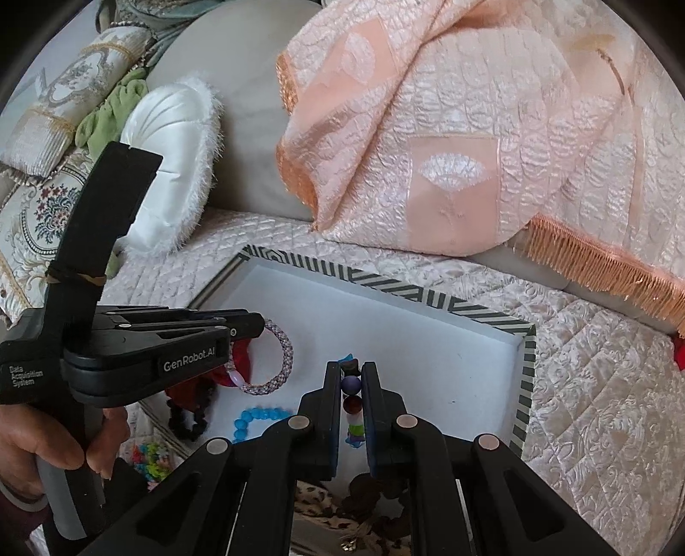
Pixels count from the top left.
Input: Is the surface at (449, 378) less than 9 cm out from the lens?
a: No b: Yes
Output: a
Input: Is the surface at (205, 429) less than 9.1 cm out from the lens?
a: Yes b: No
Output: b
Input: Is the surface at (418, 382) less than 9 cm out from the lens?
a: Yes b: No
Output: b
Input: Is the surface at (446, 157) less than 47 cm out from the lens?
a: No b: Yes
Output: b
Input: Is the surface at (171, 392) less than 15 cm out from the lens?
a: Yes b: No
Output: b
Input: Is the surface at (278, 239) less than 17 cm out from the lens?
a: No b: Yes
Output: a
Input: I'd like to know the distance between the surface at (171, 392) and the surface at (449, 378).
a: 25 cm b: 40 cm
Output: a
